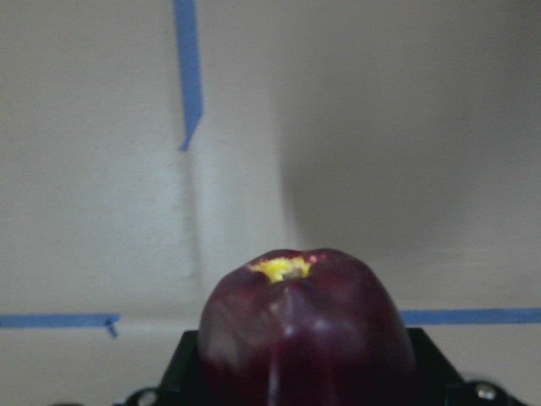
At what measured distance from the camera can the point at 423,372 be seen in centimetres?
12.8

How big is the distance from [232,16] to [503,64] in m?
0.121

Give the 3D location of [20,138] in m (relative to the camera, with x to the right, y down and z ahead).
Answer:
(-0.129, -0.033, 0.201)

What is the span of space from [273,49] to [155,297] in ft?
0.490

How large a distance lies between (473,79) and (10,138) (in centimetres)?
22.7

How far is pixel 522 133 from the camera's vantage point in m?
0.181

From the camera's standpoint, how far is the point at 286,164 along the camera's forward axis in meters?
0.195

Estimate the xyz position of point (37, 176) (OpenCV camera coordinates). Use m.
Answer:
(-0.124, -0.014, 0.207)

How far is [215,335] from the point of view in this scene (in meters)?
0.130

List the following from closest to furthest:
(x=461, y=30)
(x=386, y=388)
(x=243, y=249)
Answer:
(x=386, y=388) → (x=461, y=30) → (x=243, y=249)

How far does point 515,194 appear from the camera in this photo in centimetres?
19.1

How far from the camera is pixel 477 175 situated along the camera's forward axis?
7.44 inches

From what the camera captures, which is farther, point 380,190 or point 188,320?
point 188,320

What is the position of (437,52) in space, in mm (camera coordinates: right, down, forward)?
(72, -66, 172)

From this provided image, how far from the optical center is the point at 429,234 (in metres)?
0.201

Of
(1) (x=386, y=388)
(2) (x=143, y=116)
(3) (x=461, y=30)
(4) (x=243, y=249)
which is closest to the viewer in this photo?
(1) (x=386, y=388)

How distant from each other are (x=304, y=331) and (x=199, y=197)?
0.106 meters

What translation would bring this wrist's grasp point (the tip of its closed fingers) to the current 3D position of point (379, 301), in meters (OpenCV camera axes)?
(0.026, -0.023, -0.022)

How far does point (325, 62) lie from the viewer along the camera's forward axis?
0.177 metres

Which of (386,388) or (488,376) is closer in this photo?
(386,388)

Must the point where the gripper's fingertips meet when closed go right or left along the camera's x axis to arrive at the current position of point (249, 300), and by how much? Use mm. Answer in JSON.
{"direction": "left", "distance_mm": 19}

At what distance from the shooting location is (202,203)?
205mm

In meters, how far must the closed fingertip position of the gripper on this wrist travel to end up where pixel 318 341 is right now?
0.045

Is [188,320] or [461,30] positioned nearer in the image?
[461,30]

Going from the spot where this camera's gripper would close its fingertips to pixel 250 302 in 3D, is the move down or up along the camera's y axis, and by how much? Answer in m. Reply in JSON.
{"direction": "up", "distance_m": 0.025}

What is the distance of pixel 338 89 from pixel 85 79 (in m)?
0.120

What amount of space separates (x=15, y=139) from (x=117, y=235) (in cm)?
7.0
